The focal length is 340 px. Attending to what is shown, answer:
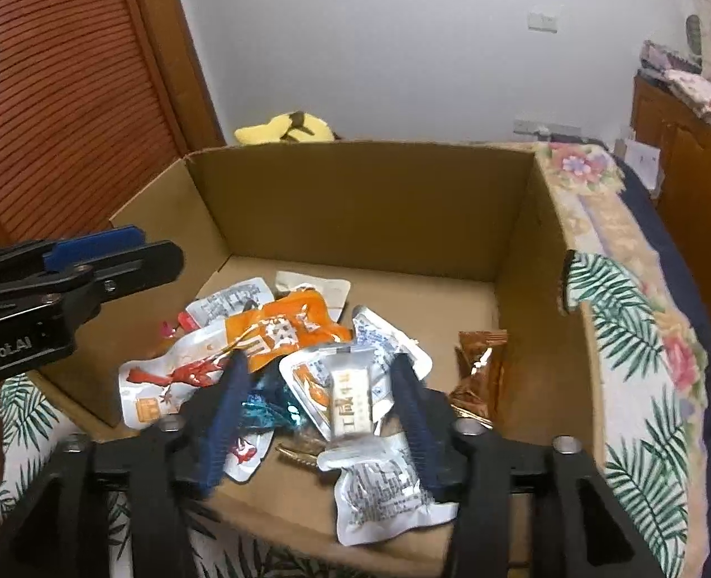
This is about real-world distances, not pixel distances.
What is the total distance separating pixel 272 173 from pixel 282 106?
1883 mm

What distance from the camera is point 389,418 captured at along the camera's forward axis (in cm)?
20.3

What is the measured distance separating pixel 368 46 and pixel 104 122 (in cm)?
138.2

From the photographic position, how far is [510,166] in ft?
0.700

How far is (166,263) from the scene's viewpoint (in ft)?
0.445

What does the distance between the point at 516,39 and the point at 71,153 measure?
6.381 feet

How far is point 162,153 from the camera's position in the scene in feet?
3.039

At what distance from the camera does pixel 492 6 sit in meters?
1.172

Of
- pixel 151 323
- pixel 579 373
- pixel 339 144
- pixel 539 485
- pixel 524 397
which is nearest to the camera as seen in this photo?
pixel 539 485

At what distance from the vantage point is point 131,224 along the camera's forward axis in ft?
0.772

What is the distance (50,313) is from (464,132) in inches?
80.14

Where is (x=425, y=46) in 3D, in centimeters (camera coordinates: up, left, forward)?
(123.2, -40.0, 142.7)

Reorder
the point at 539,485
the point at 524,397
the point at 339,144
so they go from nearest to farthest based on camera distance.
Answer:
1. the point at 539,485
2. the point at 524,397
3. the point at 339,144

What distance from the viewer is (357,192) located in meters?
0.266

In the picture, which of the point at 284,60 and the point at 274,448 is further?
the point at 284,60

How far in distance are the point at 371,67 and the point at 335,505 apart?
191.9 cm

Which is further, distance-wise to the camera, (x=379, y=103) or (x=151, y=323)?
(x=379, y=103)

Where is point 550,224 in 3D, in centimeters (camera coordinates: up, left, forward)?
(3.3, -10.6, 16.3)

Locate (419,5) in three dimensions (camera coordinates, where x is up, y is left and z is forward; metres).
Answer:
(1.390, -0.365, 1.257)

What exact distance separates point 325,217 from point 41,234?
2.499ft

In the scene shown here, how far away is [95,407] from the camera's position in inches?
7.63

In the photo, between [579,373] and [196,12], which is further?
[196,12]

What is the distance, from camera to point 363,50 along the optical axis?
1503 millimetres
